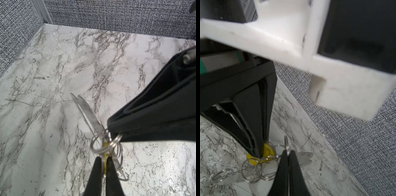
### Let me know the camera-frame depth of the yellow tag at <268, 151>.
about 112 millimetres

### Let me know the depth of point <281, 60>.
about 46 millimetres

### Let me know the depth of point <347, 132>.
about 564 millimetres

